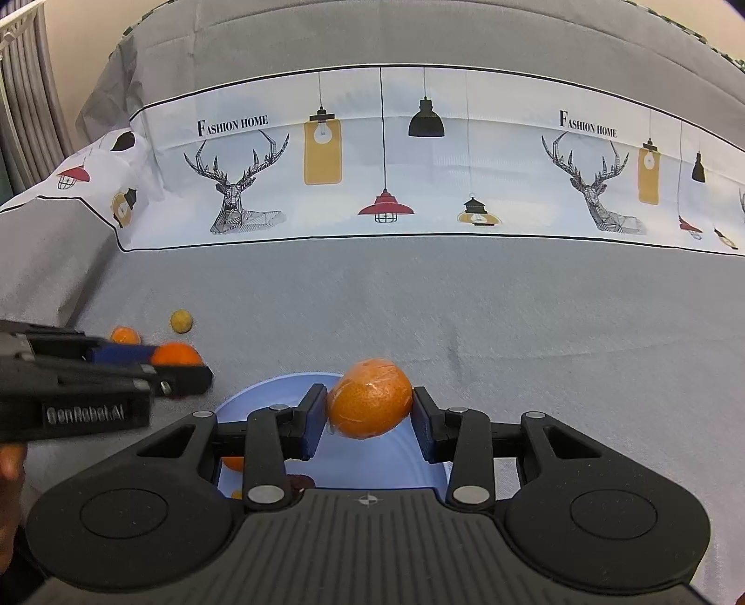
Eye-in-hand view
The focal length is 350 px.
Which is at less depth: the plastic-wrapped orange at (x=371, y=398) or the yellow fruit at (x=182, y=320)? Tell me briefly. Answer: The plastic-wrapped orange, by the look of it.
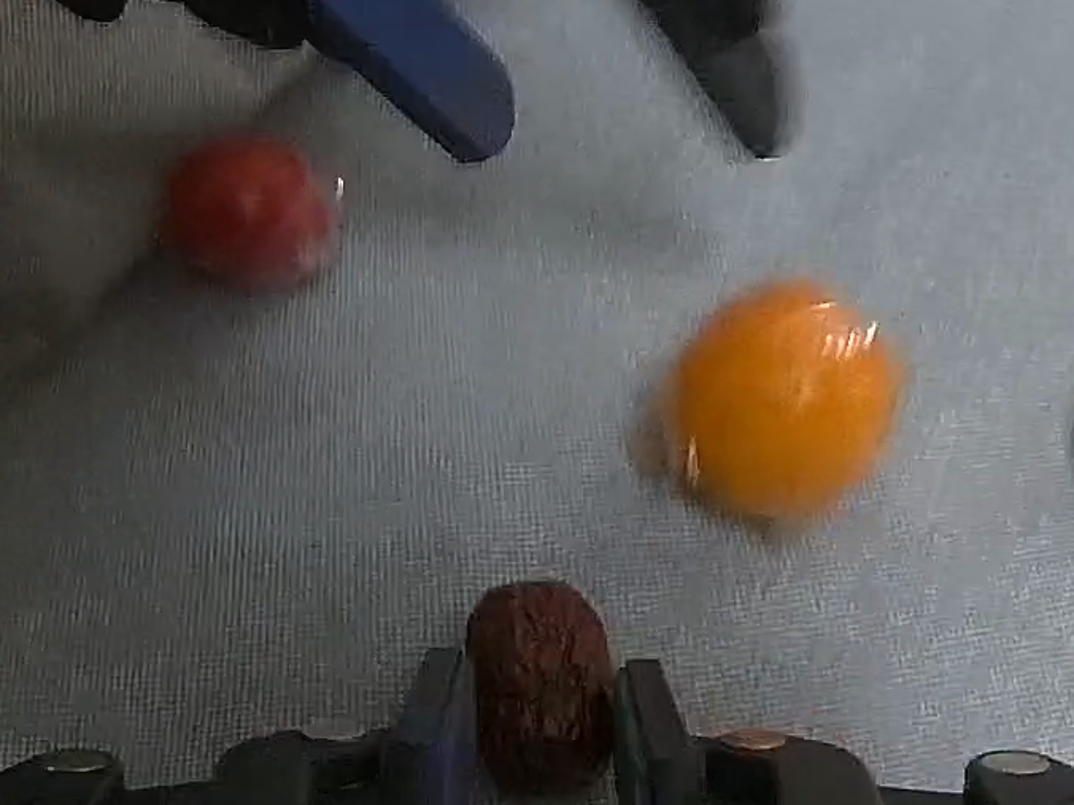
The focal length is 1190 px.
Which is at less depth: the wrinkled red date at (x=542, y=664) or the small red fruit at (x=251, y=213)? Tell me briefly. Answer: The wrinkled red date, by the look of it.
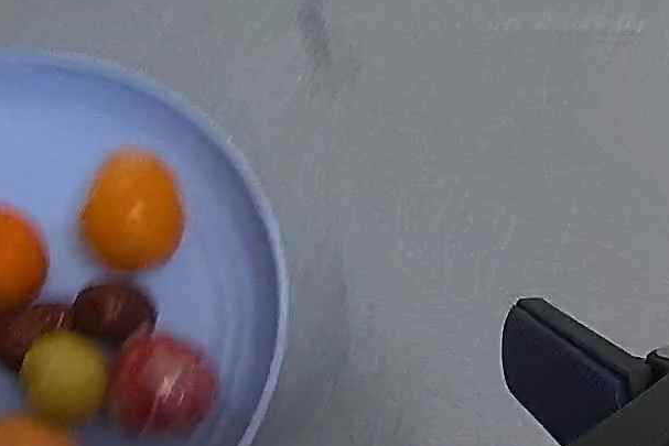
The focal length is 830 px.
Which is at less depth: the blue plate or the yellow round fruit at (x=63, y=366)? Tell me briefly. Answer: The yellow round fruit, by the look of it.
